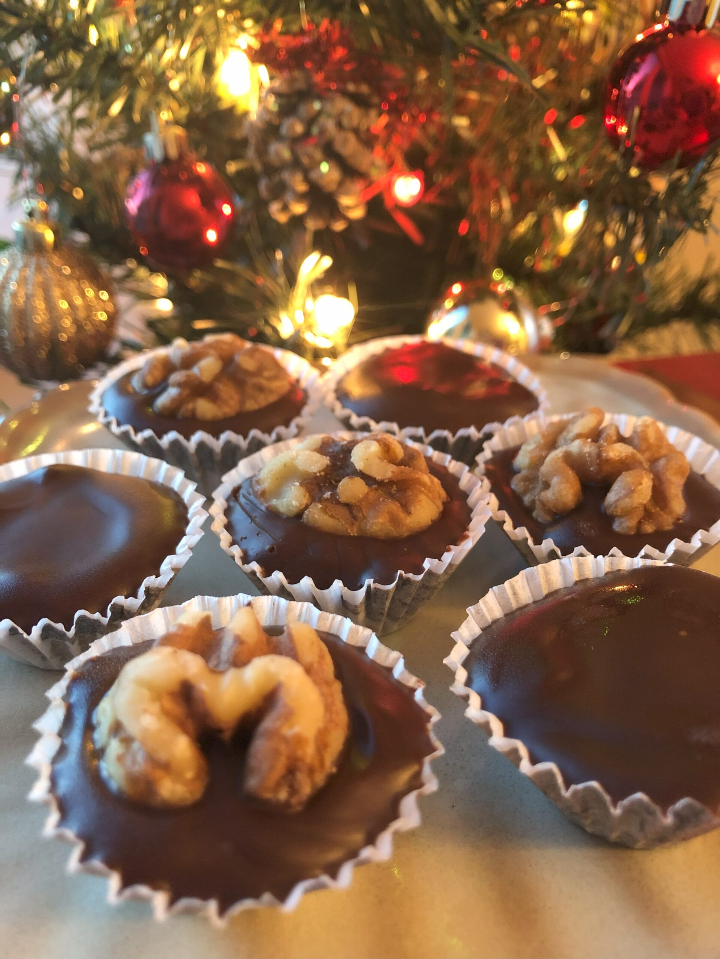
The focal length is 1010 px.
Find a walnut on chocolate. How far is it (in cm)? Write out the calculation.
Position in the image: (220, 704)
Edge pixels: (95, 731), (341, 694)
Size in the image = √((341 − 95)² + (731 − 694)²) = 249 px
True size ≈ 2.9 cm
Distance = focal length × true size ÷ size in the image = 1010 × 2.9 ÷ 249 = 11.8 cm
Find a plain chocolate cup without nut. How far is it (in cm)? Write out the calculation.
Position in the image: (417, 433)
Edge pixels: (318, 387), (546, 403)
Size in the image = √((546 − 318)² + (403 − 387)²) = 229 px
True size ≈ 4.3 cm
Distance = focal length × true size ÷ size in the image = 1010 × 4.3 ÷ 229 = 19.0 cm
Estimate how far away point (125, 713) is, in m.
0.115
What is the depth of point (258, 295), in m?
0.207
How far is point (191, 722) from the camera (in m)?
0.117
